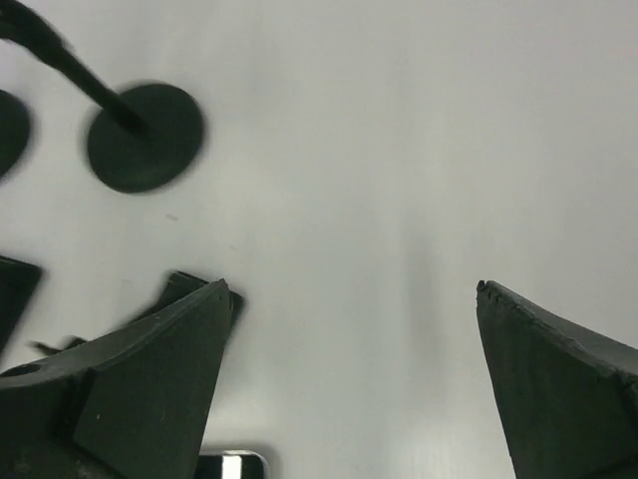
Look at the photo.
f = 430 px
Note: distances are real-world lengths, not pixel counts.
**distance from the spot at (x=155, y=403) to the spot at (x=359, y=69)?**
37.9 cm.

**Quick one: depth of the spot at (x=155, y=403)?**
9.7 cm.

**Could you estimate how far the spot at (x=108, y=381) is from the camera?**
8.0 cm.

